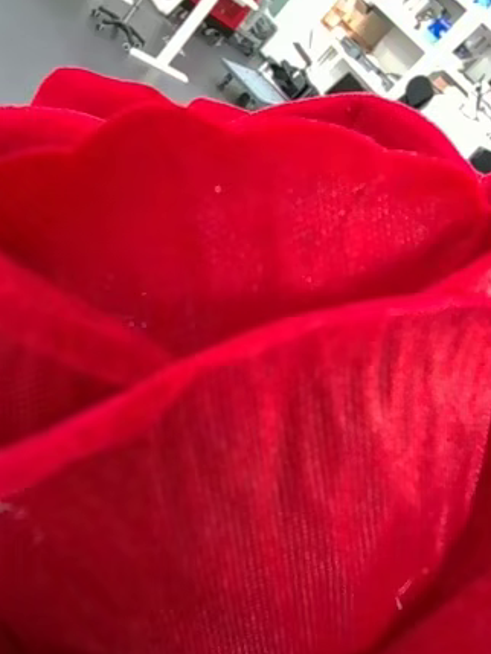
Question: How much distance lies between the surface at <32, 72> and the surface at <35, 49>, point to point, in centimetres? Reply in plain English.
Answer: Between the surface at <32, 72> and the surface at <35, 49>, the distance is 28.2cm.

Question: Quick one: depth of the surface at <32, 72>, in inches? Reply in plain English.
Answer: Measured from the camera, the surface at <32, 72> is 114.2in away.

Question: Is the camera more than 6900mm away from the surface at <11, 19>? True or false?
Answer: false

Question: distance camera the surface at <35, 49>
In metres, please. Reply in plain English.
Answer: Relative to the camera, the surface at <35, 49> sits at a depth of 3.079m.

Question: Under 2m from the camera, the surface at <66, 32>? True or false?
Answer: false

